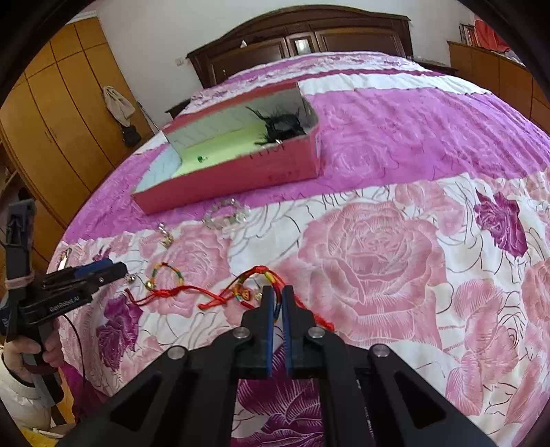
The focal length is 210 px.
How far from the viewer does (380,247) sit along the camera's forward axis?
14.3 centimetres

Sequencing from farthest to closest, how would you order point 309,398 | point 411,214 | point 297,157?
point 297,157 > point 411,214 > point 309,398

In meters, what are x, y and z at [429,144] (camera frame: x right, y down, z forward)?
(0.198, -0.121, 0.196)

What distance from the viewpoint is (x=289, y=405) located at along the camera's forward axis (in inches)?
3.67

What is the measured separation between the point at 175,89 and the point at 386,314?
2.479m

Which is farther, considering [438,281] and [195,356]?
[438,281]

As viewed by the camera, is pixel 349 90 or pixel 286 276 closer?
pixel 286 276

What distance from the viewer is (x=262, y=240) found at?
189 millimetres

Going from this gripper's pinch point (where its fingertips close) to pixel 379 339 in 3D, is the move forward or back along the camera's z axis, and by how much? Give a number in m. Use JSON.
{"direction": "back", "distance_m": 0.027}

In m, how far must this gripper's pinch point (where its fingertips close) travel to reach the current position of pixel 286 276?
0.029

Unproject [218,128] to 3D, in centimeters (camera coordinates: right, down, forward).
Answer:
(-10.3, -19.9, 33.4)

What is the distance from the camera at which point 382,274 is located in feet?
0.423

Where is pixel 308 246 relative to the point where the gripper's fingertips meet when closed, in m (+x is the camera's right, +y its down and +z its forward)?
(0.026, -0.031, 0.039)

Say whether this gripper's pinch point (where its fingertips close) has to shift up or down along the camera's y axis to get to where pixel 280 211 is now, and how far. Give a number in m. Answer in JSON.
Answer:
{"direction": "up", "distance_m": 0.063}

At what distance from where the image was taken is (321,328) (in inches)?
3.09

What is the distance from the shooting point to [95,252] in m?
0.286

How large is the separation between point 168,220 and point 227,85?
132.7 cm

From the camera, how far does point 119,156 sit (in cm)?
158.9

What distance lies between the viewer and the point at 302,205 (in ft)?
0.657

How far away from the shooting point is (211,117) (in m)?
0.313

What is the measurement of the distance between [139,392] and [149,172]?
1.166ft

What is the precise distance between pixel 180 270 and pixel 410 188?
0.791ft

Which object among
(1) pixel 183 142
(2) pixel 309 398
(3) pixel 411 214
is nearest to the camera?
(2) pixel 309 398

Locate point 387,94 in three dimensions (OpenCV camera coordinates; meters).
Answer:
(0.259, -0.333, 0.349)

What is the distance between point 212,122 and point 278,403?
39.5cm

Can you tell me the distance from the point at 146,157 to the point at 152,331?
1.992 ft

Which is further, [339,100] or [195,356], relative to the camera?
[339,100]
